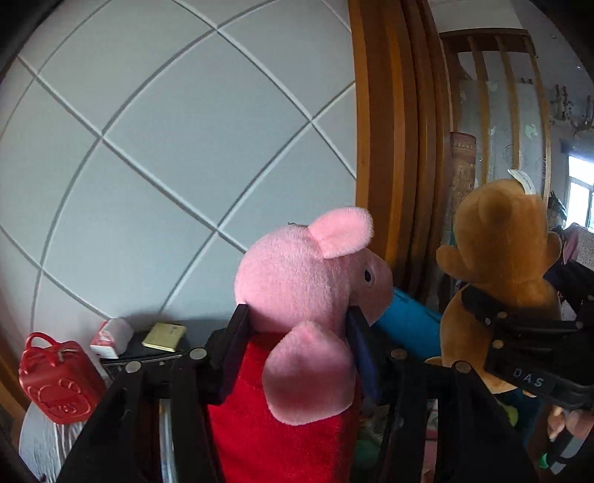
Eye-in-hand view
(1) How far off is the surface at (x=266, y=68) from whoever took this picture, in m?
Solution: around 0.492 m
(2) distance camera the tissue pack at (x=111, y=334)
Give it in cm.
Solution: around 42.3 cm
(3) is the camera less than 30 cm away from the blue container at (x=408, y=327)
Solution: no
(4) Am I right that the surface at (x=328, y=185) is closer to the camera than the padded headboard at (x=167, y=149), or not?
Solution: no
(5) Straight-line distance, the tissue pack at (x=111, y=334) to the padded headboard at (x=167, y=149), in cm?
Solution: around 50.2 cm
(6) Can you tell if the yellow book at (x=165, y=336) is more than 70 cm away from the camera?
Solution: no
